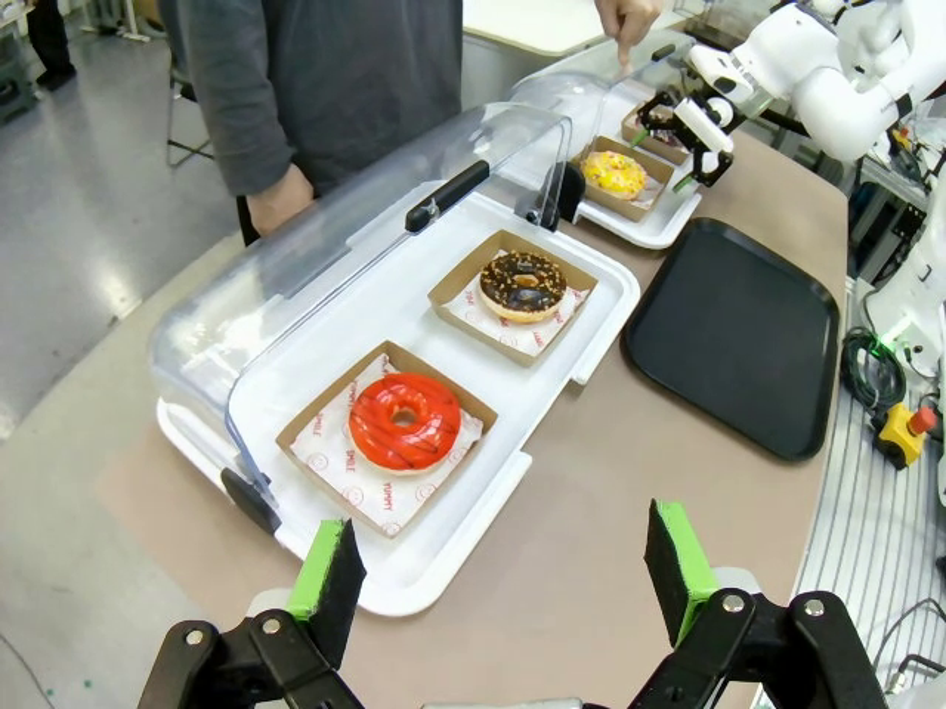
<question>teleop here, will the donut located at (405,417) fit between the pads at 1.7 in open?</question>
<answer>No.</answer>
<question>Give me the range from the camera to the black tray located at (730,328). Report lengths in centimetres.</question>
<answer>Depth: 60.5 cm.</answer>
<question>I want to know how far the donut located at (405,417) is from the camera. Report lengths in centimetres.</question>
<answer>Estimated at 45.1 cm.</answer>
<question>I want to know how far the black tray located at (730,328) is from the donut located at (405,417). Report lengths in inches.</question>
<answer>Estimated: 16.3 in.</answer>
